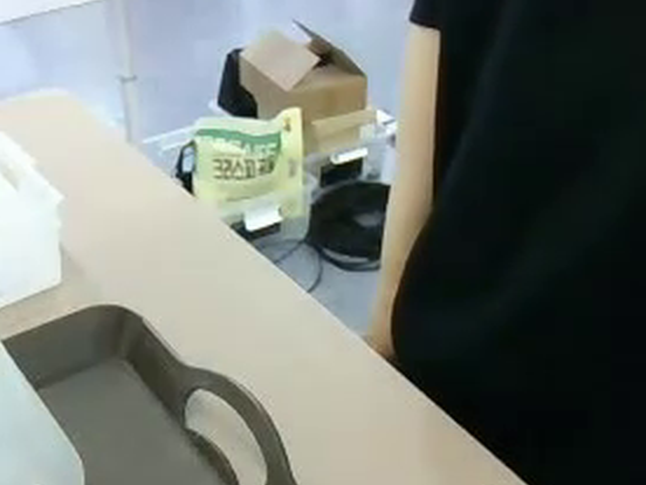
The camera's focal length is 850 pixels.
nearest pick (the point at 162,123, the point at 551,165) ... The point at 551,165.
the point at 619,144 observed depth ... 0.4 m.
the point at 265,22 rearward offset from the point at 289,71 ... 1.7 m.
camera depth of the point at 551,441 ... 0.5 m.
direct distance the point at 551,441–the point at 338,69 ... 1.9 m.
the point at 338,69 depth value ... 2.3 m.
distance the point at 265,22 to the point at 289,71 ... 1.9 m.
